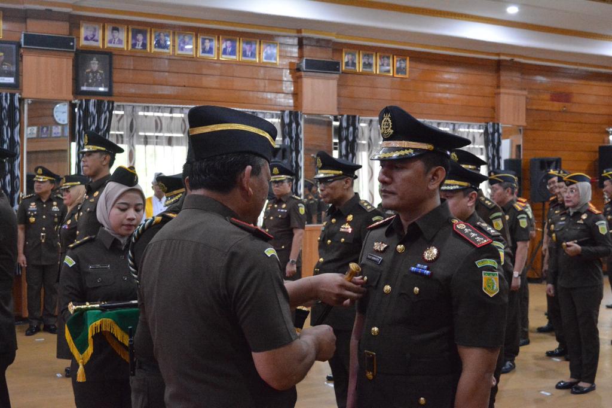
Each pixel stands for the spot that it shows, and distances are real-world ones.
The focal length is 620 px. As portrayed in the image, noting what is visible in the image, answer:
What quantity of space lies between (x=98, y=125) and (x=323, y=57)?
11.9 ft

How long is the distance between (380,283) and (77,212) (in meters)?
3.76

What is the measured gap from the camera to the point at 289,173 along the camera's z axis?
6613 mm

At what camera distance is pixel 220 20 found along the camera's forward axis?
29.6 ft

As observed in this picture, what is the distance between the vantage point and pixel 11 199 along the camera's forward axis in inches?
302

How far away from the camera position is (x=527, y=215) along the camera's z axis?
19.3ft

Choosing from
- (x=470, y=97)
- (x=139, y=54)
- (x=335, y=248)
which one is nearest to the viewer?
(x=335, y=248)

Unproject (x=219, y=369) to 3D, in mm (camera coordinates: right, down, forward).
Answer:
(-208, 399, 1484)

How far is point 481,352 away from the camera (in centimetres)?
180

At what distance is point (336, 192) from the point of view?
4539 millimetres

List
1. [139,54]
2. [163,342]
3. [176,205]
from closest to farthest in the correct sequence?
[163,342] < [176,205] < [139,54]

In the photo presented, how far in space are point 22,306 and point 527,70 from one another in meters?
9.46

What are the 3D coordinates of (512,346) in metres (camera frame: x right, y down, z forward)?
(1.75, 1.21, 5.21)

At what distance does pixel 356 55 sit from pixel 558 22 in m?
3.69

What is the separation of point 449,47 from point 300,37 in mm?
2846

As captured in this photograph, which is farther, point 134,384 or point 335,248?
point 335,248

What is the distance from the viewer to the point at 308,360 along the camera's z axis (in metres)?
1.54

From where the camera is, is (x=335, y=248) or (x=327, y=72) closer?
(x=335, y=248)

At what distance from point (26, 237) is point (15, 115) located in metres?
1.73

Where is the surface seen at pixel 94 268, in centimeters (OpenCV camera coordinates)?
(-93, 28, 271)

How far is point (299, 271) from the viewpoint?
7000 millimetres

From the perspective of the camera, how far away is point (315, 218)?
942cm

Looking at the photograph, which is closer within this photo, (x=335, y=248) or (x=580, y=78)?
(x=335, y=248)
